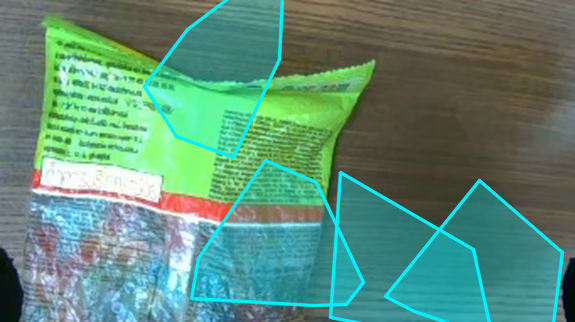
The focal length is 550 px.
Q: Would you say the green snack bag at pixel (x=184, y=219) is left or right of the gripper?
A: Left.
